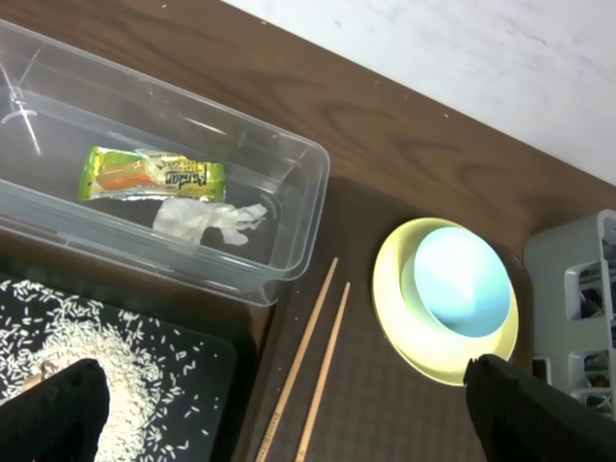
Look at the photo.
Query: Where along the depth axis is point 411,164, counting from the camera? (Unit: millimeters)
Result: Roughly 548 millimeters.
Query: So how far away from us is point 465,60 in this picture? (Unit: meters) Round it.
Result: It's roughly 0.54 meters from the lens.
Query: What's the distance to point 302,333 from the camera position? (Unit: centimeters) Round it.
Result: 41 centimeters, roughly.
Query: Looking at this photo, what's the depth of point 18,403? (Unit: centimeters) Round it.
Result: Looks like 7 centimeters.
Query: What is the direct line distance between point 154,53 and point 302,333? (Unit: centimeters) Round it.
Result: My estimate is 36 centimeters.
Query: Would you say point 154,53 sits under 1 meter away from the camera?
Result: yes
